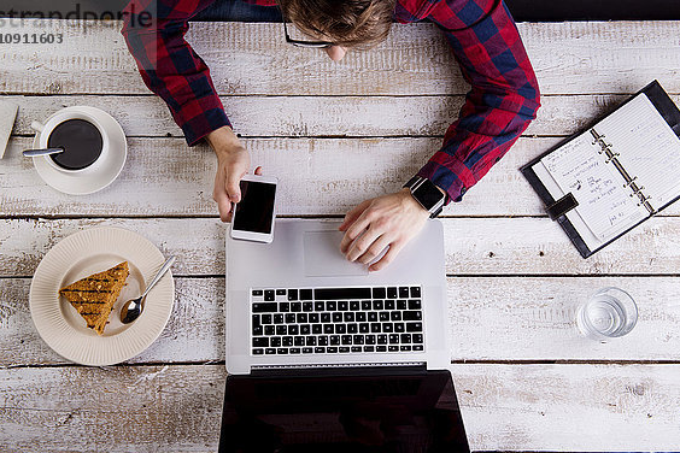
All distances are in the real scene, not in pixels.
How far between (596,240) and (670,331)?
0.73 feet

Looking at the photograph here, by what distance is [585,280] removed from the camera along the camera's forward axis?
102 centimetres

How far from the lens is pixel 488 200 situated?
3.40ft

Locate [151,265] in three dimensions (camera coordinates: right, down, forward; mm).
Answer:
(-344, 72, 950)

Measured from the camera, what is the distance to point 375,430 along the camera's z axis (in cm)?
83

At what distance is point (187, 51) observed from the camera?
99 cm

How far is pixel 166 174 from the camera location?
3.32 ft

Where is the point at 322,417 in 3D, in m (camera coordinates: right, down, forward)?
(-0.03, 0.31, 0.85)

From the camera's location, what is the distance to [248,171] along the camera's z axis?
1009mm

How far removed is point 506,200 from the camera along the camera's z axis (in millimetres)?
1036

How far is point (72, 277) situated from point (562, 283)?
919 millimetres

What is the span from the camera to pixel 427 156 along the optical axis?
105 centimetres

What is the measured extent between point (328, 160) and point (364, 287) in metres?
0.27

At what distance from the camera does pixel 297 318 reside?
939 millimetres

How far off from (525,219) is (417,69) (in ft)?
1.23

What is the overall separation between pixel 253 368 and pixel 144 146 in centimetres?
48

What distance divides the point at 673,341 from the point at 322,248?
0.69 meters

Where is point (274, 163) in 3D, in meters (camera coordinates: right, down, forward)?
(-0.13, -0.13, 1.03)
